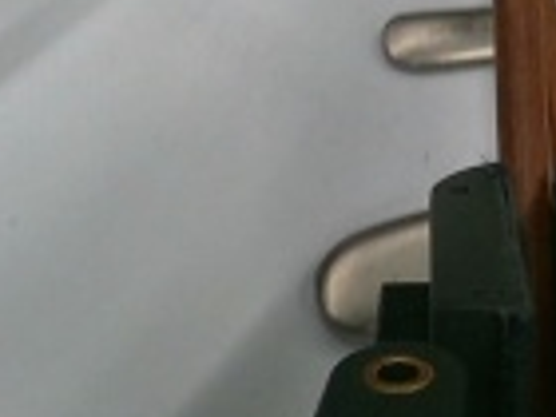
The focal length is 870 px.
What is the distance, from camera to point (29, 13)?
179 millimetres

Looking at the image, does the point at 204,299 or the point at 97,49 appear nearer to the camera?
the point at 204,299

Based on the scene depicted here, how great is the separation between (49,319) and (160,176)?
30 mm

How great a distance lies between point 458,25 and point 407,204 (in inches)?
1.65

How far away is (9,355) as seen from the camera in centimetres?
14.8

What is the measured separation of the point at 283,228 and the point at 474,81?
0.049 m

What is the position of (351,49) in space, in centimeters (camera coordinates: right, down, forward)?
(1.5, -3.2, 17.2)

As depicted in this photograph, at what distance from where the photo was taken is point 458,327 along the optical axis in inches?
2.92

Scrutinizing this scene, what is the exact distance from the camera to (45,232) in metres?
0.157

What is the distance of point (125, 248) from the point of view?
6.11 inches

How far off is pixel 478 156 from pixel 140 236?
6.2 cm

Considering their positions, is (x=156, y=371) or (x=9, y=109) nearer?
(x=156, y=371)

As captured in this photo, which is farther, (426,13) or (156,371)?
(426,13)

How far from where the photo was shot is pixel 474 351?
75 millimetres

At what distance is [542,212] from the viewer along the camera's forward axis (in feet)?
0.304

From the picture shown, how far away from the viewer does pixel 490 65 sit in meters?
0.170

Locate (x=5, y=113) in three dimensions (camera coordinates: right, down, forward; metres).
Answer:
(-0.048, -0.018, 0.169)

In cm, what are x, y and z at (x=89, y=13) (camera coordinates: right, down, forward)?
(-3.6, -3.8, 17.9)

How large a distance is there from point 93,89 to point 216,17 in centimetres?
2.8

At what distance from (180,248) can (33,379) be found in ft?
0.100

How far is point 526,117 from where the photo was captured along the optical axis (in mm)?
94
